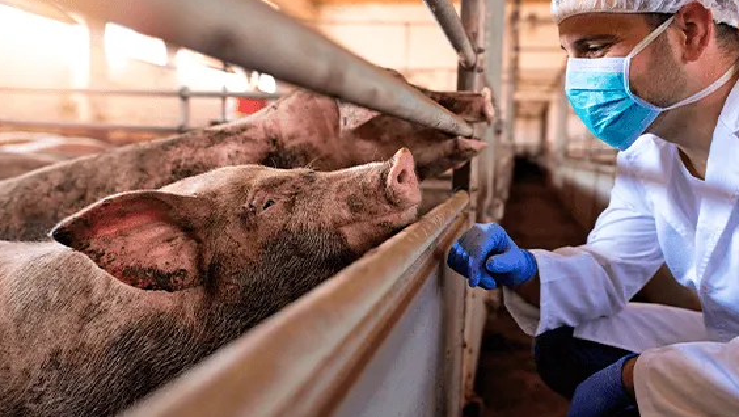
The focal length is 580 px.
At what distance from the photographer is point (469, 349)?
276cm

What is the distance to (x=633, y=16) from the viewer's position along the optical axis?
1700mm

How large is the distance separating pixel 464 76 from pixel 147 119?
11.8 meters

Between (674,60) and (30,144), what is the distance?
248 inches

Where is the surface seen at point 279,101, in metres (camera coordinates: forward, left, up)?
(2.79, 0.43, 0.51)

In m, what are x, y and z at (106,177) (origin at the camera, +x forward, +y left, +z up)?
(2.80, 1.23, 0.15)

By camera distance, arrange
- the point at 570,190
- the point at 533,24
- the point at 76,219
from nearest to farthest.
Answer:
the point at 76,219 → the point at 570,190 → the point at 533,24

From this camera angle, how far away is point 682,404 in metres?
1.38

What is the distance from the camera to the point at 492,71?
3.62 metres

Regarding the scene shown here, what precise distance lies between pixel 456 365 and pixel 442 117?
0.99 metres

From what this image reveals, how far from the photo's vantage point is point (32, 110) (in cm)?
1083

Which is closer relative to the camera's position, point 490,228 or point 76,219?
point 76,219

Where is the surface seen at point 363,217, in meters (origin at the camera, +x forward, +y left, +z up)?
(1.44, 0.01, -0.02)

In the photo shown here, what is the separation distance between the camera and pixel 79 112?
11.9 m

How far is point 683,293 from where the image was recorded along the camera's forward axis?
3245 mm

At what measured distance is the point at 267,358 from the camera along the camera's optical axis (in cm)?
51

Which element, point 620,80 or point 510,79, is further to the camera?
point 510,79

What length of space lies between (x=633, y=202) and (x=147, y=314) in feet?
5.98

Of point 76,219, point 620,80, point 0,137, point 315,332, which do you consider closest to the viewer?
point 315,332

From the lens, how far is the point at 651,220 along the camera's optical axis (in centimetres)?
226

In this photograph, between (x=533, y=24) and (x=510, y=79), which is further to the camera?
(x=533, y=24)

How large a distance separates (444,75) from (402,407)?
15.3 meters

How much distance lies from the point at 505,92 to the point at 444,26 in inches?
316
